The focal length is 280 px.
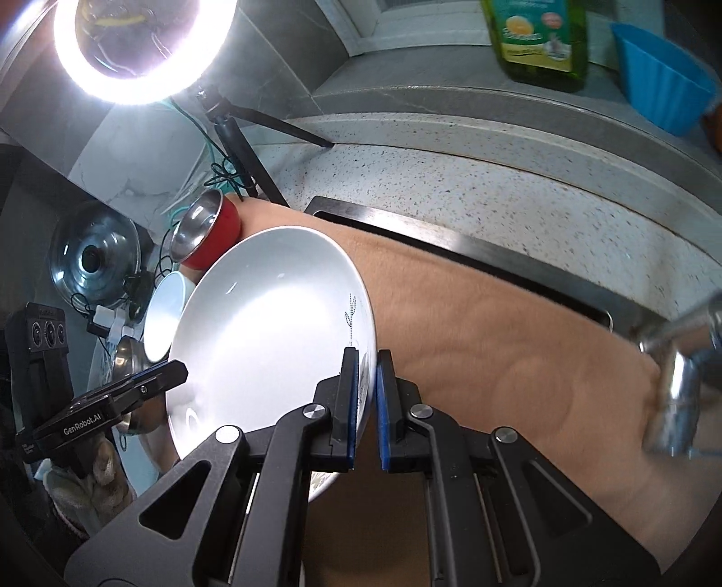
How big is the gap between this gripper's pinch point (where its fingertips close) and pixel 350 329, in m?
0.021

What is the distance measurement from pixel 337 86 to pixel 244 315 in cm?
29.9

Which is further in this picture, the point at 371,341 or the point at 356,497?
the point at 356,497

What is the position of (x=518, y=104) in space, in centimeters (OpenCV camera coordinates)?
(13.4, -15.4, 17.0)

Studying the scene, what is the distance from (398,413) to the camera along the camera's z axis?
77mm

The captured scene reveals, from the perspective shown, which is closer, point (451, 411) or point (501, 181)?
point (451, 411)

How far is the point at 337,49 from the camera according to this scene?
29.3 cm

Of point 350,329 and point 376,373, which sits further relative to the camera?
point 350,329

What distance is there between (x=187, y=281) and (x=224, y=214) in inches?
3.48

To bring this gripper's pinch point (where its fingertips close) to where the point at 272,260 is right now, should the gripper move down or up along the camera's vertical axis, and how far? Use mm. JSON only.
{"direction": "up", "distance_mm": 54}

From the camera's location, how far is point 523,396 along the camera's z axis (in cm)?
13.8

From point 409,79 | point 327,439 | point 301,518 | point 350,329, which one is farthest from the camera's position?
point 409,79

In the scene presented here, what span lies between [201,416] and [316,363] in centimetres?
11.3

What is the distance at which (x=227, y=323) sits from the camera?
0.197 m

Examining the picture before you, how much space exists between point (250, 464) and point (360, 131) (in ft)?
1.173

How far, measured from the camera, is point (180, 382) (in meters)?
0.165

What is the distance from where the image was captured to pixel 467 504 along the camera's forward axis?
43mm

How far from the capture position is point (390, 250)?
0.723ft

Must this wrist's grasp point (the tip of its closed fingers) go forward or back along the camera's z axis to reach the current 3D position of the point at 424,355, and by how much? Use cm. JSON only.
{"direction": "forward", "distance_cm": 4.8}

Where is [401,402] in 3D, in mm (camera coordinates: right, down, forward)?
(13, 38, 85)

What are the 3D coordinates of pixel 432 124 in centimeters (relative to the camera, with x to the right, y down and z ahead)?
(7.2, -16.5, 24.4)

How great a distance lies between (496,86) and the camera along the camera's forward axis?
17.5cm

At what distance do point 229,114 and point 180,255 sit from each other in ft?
0.607

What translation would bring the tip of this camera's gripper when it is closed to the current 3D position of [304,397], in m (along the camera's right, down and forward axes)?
(-0.033, 0.027, 0.017)

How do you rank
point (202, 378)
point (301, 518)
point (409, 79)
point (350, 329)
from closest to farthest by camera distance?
point (301, 518)
point (350, 329)
point (202, 378)
point (409, 79)

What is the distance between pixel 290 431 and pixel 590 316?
8.48 inches

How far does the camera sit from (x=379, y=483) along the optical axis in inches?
6.06
